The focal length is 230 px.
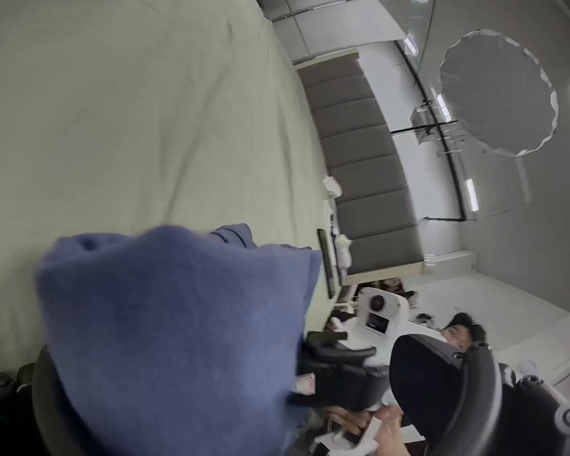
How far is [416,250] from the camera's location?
2.854 feet

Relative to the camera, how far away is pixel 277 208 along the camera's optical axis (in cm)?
26.8

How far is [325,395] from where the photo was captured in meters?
0.136

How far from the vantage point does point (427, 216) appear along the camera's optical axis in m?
5.701

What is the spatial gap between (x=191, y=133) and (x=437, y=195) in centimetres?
707.3

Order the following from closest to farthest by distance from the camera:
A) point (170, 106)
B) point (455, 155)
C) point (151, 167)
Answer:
1. point (151, 167)
2. point (170, 106)
3. point (455, 155)

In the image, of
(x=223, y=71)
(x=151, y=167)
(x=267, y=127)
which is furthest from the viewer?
(x=267, y=127)

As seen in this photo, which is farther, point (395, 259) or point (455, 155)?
point (455, 155)

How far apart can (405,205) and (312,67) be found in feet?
2.864

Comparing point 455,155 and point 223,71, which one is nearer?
point 223,71

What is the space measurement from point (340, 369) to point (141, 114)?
0.198m

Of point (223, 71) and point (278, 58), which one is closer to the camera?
point (223, 71)

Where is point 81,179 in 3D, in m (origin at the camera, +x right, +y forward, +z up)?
(-0.069, 0.056, 0.017)

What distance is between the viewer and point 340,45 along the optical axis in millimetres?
2033

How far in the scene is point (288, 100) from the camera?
1.725 ft

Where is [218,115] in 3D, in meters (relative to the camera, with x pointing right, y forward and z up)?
(-0.054, 0.168, 0.093)

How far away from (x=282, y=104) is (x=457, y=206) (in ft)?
22.862

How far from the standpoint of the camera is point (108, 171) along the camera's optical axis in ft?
0.220

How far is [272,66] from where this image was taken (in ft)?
1.489

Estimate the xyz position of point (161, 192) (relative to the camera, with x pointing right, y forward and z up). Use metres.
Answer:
(-0.057, 0.095, 0.017)

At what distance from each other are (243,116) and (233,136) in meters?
0.048

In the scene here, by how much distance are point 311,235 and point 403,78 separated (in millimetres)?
7871

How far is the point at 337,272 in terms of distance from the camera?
72.0 centimetres
